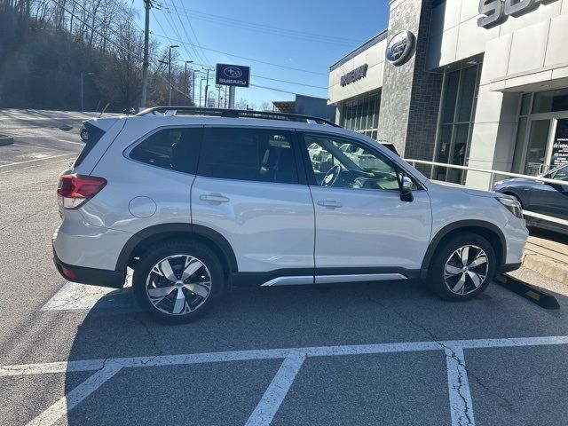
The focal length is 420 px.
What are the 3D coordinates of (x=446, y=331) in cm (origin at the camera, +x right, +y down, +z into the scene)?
(150, 109, 384)

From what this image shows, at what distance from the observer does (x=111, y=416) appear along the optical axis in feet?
8.35

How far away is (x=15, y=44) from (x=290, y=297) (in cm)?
9171

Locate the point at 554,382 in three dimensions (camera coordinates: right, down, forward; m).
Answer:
(1.98, 1.25, 3.06)

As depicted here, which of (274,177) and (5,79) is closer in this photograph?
(274,177)

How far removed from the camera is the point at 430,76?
1540cm

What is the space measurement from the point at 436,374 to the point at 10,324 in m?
3.54

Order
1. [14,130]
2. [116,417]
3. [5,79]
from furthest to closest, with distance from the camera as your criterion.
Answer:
[5,79] → [14,130] → [116,417]

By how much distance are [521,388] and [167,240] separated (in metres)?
2.97

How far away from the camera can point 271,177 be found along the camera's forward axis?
382 centimetres

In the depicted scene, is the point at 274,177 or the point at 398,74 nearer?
the point at 274,177

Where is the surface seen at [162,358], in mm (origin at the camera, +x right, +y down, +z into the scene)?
(-937, 1122, 3230)

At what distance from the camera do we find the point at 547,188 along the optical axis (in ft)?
23.7

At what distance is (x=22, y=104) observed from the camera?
75.3 m

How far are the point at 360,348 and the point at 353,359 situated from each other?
0.21 metres

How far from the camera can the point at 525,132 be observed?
36.6 feet

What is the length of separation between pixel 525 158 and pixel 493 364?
9.72 metres

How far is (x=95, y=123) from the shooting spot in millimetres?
3734

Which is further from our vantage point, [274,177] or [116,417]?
[274,177]

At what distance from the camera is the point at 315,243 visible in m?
3.86

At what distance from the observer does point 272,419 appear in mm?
2570

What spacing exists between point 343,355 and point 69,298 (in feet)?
9.21

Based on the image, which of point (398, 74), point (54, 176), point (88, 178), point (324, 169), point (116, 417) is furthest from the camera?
point (398, 74)
